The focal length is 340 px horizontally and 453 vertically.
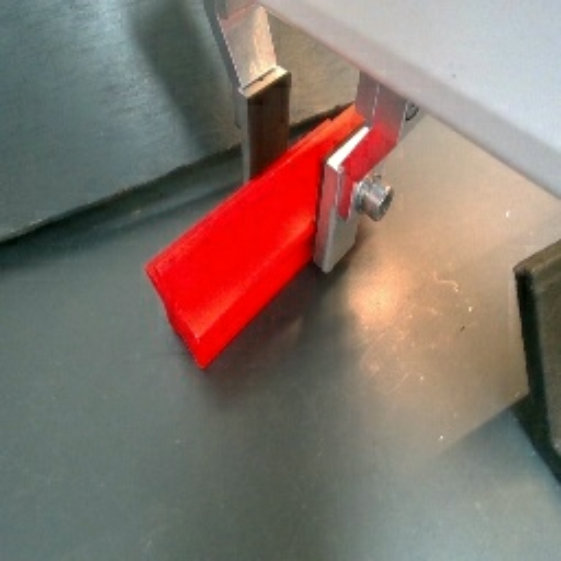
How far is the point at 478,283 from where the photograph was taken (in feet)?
0.453

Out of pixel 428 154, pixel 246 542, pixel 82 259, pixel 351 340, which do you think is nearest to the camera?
pixel 246 542

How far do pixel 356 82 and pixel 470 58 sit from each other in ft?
0.481

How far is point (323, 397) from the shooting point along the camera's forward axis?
0.118 metres

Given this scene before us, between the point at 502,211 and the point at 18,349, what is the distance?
213 millimetres

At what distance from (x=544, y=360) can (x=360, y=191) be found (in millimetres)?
65

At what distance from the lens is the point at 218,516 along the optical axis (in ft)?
0.331

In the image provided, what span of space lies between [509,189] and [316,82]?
0.105 metres

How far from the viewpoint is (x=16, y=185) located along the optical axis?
0.507 ft

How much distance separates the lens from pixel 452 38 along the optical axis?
0.195 feet

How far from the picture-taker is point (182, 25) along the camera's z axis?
6.70 inches

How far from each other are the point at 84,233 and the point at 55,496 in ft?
0.311

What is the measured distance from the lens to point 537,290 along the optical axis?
0.092m

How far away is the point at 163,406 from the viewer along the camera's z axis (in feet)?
0.391

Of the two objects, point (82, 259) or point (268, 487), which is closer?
point (268, 487)

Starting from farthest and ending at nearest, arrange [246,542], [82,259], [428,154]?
[428,154] → [82,259] → [246,542]

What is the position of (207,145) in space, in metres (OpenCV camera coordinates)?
(-0.034, -0.052, 0.173)

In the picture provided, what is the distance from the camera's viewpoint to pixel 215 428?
11.4 centimetres

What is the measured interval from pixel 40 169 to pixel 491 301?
0.199 m

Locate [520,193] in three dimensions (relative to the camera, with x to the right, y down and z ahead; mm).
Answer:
(118, -32, 163)

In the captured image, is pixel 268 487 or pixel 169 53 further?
pixel 169 53

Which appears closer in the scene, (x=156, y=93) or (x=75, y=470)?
(x=75, y=470)

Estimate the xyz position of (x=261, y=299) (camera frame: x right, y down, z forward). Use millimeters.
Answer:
(-5, 5, 132)
